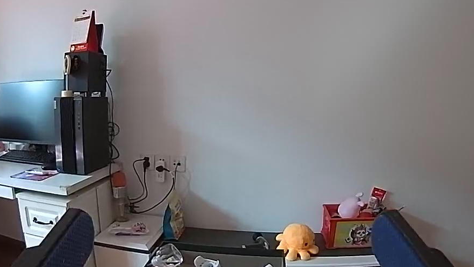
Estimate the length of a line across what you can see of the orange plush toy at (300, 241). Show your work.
True size ≈ 17.2 cm
Edges: (276, 243), (315, 241)
Size in pixels = √((315 − 276)² + (243 − 241)²) = 39 px
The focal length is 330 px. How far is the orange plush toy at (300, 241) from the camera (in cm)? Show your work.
Depth = focal length × true size / size in pixels = 330 × 17.2 / 39 = 145.5 cm
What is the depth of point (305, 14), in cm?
162.1
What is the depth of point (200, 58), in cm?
168.2
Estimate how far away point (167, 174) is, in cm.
170.1
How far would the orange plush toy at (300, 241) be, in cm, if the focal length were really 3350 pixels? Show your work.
Depth = focal length × true size / size in pixels = 3350 × 17.2 / 39 = 1477.4 cm
